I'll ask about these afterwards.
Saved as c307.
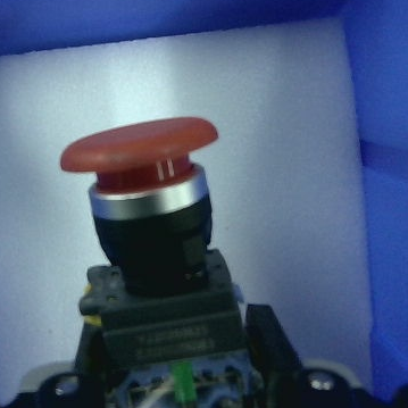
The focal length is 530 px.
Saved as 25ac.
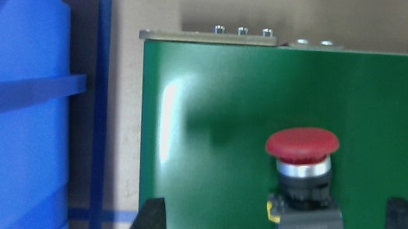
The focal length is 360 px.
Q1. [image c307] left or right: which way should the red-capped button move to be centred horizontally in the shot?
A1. Right

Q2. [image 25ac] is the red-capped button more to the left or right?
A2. Right

